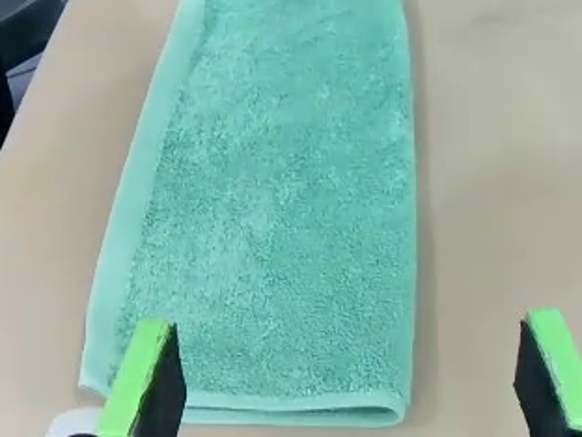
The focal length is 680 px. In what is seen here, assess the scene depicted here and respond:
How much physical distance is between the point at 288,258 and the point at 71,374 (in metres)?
0.141

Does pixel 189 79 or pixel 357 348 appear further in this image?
pixel 189 79

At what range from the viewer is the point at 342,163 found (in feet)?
1.379

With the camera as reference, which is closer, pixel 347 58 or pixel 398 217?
pixel 398 217

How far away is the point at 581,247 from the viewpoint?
376 mm

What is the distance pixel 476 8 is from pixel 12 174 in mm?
371

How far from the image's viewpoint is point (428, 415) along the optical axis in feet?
1.094

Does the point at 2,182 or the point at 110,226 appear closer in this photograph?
the point at 110,226

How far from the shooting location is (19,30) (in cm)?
133.9

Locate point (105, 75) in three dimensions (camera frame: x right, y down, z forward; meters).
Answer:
(-0.142, -0.106, 0.494)

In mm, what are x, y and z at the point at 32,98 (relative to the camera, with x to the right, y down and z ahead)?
(-200, -89, 491)

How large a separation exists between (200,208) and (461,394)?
0.618ft

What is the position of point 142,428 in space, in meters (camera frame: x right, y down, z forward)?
(-0.027, 0.038, 0.116)

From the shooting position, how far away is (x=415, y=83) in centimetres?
46.1

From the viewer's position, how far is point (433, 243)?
1.276ft

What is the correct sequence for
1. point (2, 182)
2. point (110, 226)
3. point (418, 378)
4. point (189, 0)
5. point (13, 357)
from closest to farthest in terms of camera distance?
point (418, 378) < point (13, 357) < point (110, 226) < point (2, 182) < point (189, 0)

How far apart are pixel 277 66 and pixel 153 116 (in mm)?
95

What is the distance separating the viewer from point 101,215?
0.423 meters

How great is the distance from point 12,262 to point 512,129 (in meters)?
0.336

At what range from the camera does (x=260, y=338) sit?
1.187ft

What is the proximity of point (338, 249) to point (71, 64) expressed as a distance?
0.889 feet

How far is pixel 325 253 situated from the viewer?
0.385 metres

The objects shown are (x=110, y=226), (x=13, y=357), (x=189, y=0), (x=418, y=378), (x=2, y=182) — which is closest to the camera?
(x=418, y=378)
